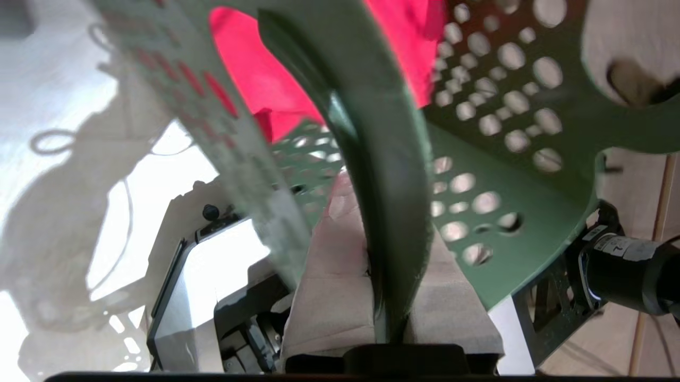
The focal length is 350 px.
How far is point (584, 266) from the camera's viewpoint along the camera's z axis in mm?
433

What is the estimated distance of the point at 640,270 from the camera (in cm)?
38.2

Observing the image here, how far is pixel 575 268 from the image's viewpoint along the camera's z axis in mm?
438

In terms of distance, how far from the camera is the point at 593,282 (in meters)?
0.423

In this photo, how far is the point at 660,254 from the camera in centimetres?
38.3
